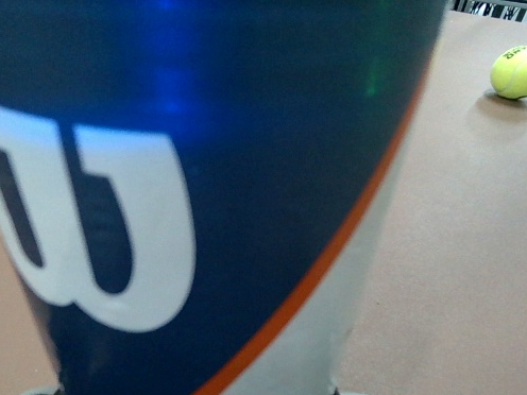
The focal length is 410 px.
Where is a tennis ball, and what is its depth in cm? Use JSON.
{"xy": [524, 68], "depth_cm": 51.1}
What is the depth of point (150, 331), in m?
0.072
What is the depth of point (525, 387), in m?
0.223
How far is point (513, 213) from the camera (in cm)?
34.8
